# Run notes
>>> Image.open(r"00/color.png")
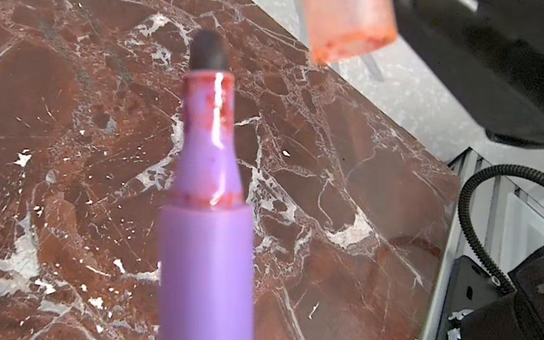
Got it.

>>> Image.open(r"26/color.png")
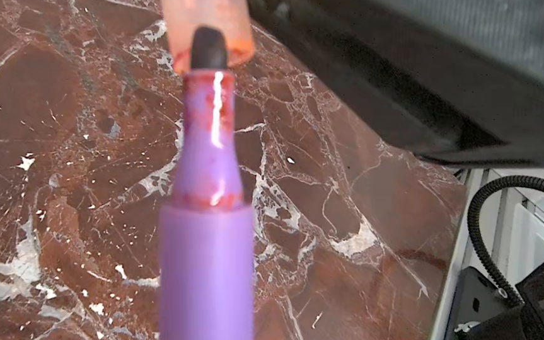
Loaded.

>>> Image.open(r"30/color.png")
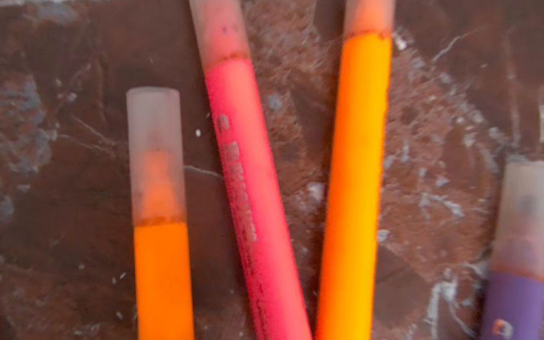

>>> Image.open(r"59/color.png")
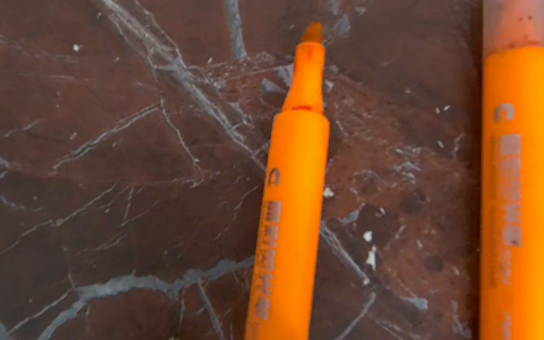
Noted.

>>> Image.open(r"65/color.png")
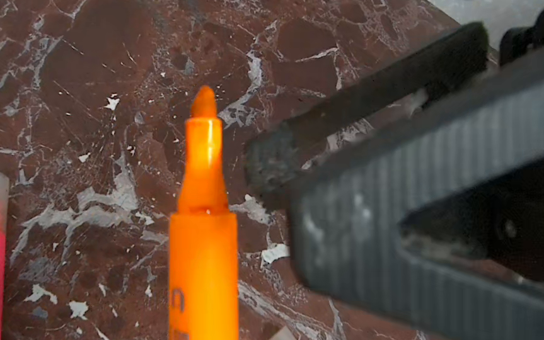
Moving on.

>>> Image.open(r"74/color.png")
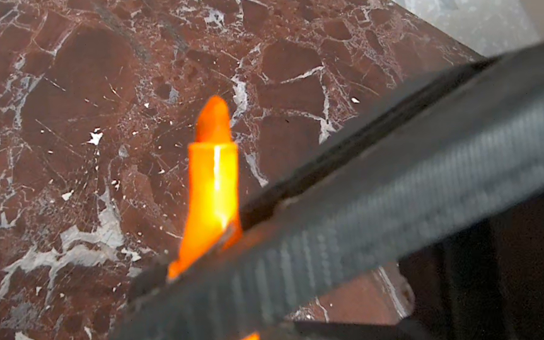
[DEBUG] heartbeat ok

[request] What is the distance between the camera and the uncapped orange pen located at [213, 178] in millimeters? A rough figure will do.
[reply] about 68 millimeters
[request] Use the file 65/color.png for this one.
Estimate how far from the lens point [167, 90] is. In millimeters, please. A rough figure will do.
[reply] about 329 millimeters
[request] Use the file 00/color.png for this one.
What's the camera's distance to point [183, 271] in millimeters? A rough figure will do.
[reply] about 60 millimeters
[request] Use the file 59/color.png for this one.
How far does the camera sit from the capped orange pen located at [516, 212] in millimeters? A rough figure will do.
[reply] about 118 millimeters
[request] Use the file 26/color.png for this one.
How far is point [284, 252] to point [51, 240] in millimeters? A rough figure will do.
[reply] about 181 millimeters
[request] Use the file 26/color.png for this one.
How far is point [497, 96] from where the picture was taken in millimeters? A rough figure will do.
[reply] about 72 millimeters
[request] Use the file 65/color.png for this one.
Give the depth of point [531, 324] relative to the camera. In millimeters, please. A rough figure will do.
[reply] about 64 millimeters
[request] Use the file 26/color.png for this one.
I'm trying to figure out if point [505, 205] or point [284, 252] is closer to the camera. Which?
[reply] point [284, 252]
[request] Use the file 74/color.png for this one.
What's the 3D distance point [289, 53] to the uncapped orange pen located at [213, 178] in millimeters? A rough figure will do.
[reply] about 376 millimeters
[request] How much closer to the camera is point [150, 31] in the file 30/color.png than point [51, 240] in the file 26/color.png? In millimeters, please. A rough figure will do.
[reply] 128 millimeters
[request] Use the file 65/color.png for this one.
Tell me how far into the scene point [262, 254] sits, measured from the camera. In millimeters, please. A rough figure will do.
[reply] about 289 millimeters
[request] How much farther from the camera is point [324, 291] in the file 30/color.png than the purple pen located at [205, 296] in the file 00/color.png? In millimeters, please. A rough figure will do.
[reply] 70 millimeters
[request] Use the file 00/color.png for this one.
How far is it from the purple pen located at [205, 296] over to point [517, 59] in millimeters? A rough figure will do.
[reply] about 86 millimeters
